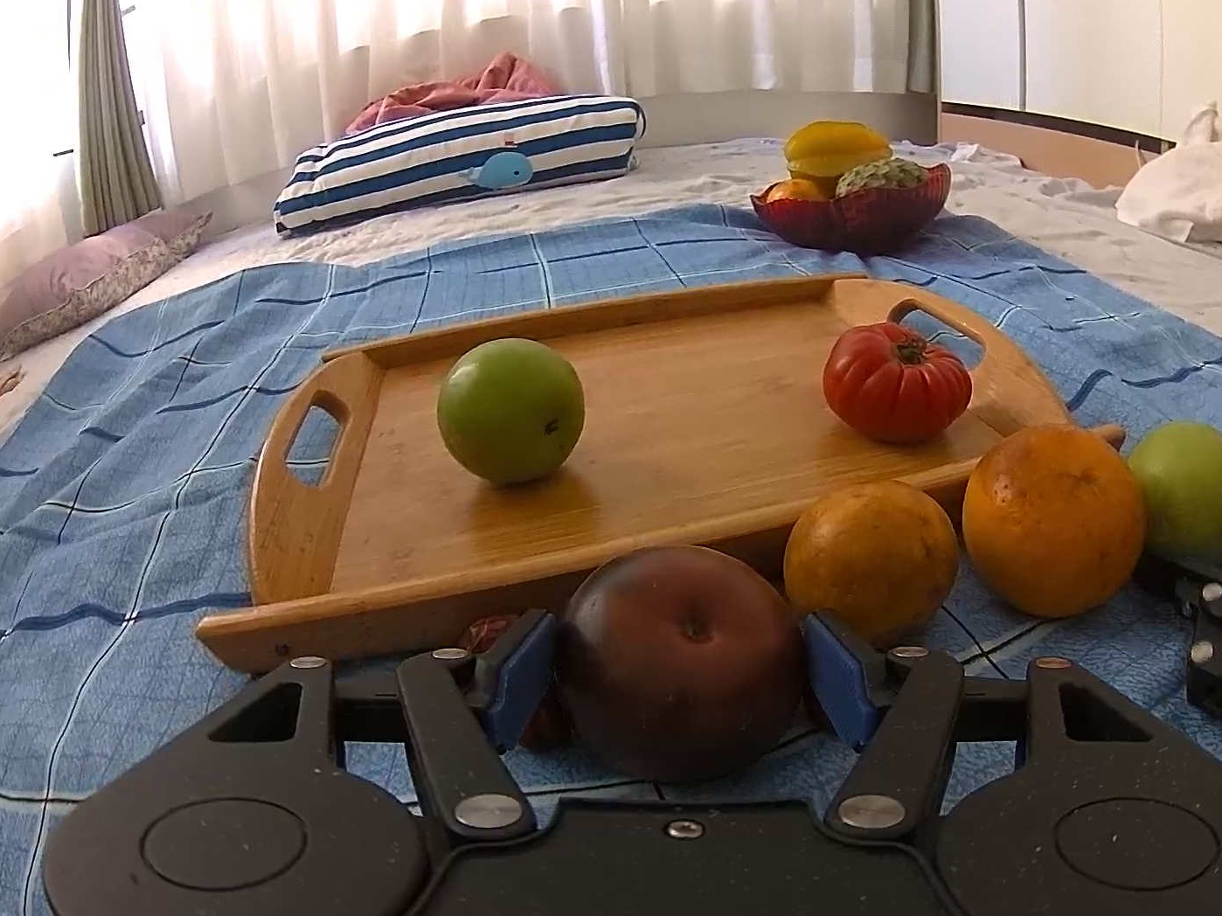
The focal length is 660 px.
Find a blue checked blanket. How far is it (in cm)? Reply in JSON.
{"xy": [135, 475], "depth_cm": 29.6}
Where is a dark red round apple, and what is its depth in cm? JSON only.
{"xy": [679, 653], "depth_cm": 12.8}
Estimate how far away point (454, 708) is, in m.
0.082
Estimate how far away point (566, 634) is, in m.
0.137
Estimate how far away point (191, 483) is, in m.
0.274
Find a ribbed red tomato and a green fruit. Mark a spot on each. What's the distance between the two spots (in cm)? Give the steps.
Ribbed red tomato: at (893, 385), depth ≈ 26.0 cm
Green fruit: at (510, 412), depth ≈ 23.5 cm
Offset across the image ≈ 15.1 cm
Depth offset = 26.0 − 23.5 = 2.5 cm
Distance = √(offset across the image² + depth offset²) = √(15.1² + 2.5²) = 15.3 cm
